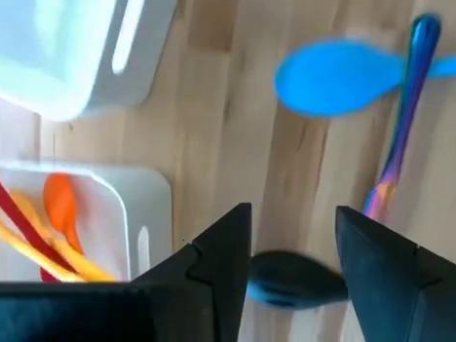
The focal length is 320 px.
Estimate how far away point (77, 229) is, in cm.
30.3
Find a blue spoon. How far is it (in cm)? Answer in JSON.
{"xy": [340, 77], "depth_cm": 23.9}
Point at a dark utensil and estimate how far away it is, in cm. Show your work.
Position in the image: (291, 280)
Edges: (295, 308), (300, 253)
Span in pixels = √((300 − 295)² + (308 − 253)²) = 55 px
Physical span ≈ 4.6 cm
Depth = focal length × physical span / span in pixels = 320 × 4.6 / 55 = 26.8 cm
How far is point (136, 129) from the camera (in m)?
0.282
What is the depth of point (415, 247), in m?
0.075
